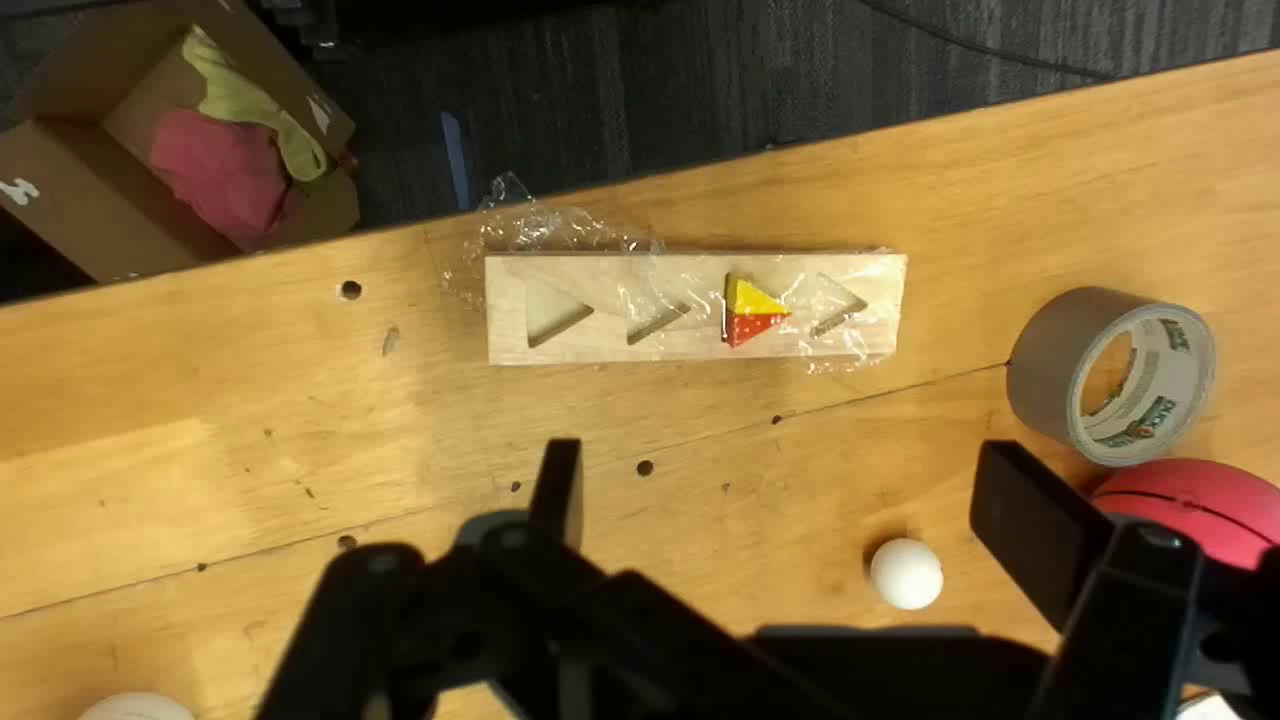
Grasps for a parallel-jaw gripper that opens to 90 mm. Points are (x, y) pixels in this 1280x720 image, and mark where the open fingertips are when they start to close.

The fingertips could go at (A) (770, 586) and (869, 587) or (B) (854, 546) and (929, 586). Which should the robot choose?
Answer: B

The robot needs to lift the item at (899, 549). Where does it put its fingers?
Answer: [[858, 597], [932, 527]]

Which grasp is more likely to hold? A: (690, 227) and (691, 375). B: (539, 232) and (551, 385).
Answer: A

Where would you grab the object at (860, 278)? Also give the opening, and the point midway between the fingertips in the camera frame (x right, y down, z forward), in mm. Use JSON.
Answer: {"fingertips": [[699, 374], [705, 228]], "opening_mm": 76, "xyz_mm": [30, -31, 375]}

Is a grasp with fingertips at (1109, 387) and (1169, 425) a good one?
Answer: Yes

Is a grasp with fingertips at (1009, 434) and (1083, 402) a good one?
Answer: Yes

